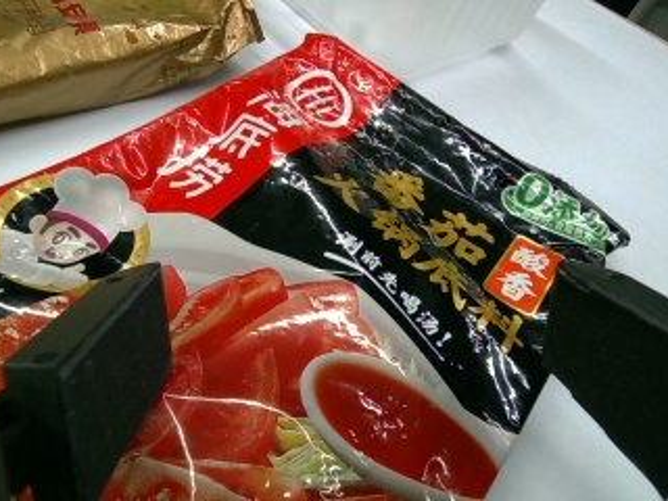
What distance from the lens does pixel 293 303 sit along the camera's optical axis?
0.364 feet

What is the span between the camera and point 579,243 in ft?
0.517

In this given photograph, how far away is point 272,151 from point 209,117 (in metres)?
0.027

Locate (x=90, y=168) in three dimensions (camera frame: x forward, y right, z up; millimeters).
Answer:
(125, -69, 23)

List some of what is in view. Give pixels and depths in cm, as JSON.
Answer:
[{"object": "sachet", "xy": [314, 274], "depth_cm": 11.8}]

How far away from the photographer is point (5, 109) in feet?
0.504

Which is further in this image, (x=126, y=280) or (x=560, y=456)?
(x=560, y=456)

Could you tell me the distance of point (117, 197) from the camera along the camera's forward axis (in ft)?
0.415

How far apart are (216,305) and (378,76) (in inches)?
4.70

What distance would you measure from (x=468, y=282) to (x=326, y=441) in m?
0.066

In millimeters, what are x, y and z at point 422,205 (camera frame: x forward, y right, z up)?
(159, 31, 16)

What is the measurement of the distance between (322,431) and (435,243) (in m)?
0.073

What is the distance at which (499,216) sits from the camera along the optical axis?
163 mm

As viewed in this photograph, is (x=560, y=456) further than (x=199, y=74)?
No

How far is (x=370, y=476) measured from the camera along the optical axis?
0.311 ft

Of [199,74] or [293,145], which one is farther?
[199,74]

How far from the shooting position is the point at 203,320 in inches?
4.20

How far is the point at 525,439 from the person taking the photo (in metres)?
0.143
